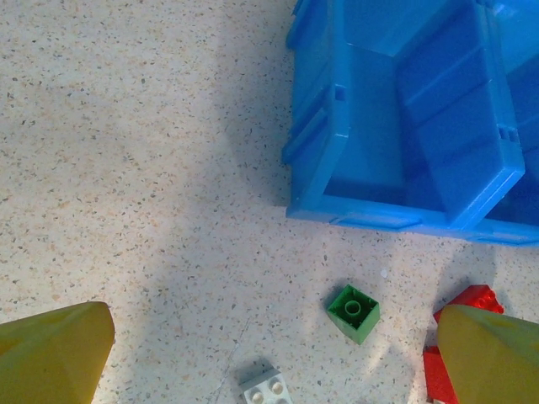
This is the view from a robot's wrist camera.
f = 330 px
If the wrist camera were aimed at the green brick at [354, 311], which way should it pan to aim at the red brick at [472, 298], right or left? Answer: Right.
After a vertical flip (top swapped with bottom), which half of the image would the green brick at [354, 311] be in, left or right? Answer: Right.
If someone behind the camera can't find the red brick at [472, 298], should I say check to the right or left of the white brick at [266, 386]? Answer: Right.
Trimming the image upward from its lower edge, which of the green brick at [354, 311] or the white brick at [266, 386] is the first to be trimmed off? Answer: The white brick.
